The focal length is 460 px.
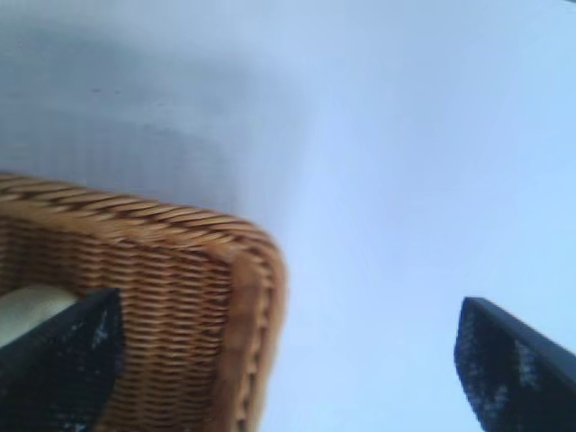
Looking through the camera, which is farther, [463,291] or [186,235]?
[463,291]

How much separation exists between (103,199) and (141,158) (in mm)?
90

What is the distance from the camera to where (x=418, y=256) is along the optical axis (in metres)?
0.32

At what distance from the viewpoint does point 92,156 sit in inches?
11.95

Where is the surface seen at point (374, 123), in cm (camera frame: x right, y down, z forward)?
(5.6, -6.2, 31.6)

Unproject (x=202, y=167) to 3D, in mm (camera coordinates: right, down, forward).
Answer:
(-63, -31, 308)

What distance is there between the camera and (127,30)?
0.30 metres

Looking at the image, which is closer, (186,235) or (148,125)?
(186,235)

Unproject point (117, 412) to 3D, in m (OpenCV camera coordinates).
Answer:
(-0.120, 0.134, 0.307)

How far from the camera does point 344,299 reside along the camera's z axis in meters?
0.32

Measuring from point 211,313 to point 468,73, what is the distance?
0.24 meters

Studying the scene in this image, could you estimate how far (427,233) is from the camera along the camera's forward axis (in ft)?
1.05

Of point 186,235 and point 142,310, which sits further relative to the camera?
point 142,310

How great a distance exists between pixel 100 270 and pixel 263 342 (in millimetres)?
139

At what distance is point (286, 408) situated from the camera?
32.3cm

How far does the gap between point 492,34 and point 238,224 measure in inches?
9.33

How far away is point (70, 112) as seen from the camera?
11.85 inches

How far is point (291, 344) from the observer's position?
0.32 meters

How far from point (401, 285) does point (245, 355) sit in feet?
0.44

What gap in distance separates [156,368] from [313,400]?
0.11m

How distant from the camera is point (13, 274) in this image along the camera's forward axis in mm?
298
